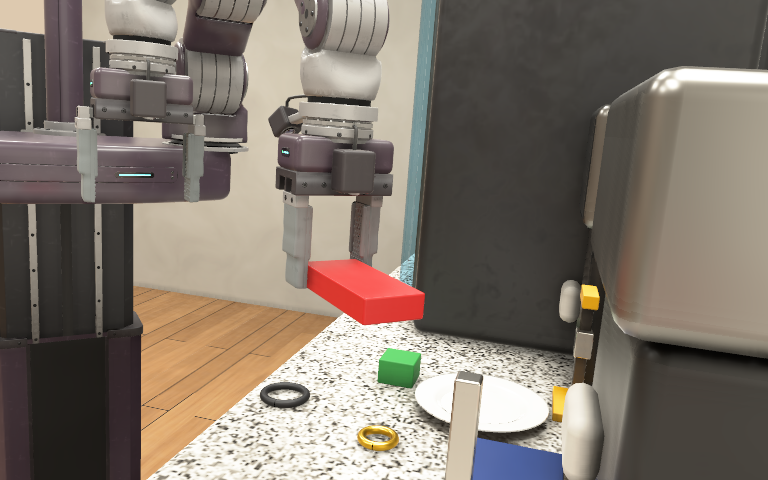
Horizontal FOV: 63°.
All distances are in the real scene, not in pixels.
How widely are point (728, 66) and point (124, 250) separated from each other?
1.006 metres

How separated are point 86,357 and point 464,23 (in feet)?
2.809

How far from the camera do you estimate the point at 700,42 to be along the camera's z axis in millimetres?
896

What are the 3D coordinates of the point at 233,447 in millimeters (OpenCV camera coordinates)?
(-162, 223, 674)

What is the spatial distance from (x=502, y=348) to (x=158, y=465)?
5.781 feet

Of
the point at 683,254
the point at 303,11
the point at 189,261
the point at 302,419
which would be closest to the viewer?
the point at 683,254

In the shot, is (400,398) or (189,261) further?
(189,261)

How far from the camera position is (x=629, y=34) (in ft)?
3.013

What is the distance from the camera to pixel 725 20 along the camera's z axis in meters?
0.884

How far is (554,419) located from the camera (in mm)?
790

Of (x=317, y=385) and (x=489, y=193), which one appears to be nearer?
(x=317, y=385)

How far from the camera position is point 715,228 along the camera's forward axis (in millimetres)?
363

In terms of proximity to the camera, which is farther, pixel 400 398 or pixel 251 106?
pixel 251 106

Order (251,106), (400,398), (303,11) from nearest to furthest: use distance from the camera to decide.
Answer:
(303,11)
(400,398)
(251,106)

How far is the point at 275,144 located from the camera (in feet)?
13.443

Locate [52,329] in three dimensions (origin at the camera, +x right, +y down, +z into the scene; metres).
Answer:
(-0.567, 0.153, 1.075)

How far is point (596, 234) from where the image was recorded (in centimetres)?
58.7

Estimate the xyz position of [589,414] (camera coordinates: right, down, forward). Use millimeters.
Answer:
(170, 144, 520)

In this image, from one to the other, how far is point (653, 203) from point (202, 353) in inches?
129.91

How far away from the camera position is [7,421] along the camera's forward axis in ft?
3.491

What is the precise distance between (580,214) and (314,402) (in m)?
0.498

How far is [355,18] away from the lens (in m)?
0.513

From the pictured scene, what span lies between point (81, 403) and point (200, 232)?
3329mm
